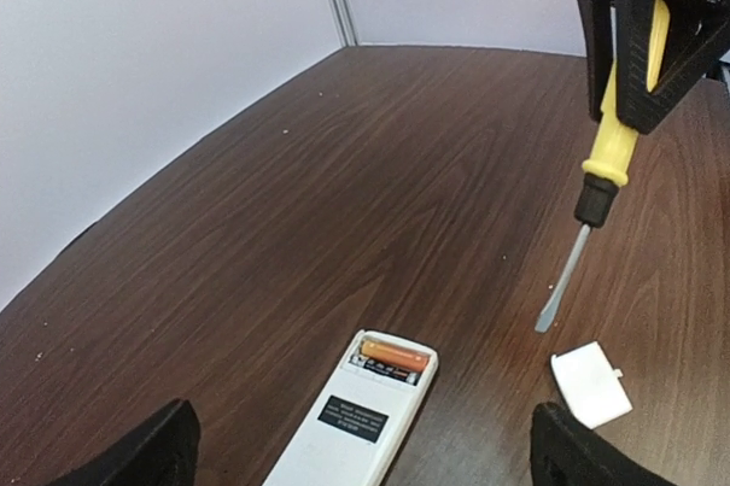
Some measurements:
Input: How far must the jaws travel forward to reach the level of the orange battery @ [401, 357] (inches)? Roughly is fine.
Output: 4
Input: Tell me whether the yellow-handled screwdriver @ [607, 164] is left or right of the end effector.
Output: right
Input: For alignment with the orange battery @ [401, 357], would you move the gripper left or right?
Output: right
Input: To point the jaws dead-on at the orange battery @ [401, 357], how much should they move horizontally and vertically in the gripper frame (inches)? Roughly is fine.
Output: right 1, down 3
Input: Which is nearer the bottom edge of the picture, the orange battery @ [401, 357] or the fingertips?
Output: The fingertips
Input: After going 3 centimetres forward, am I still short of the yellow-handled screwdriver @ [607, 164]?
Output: Yes
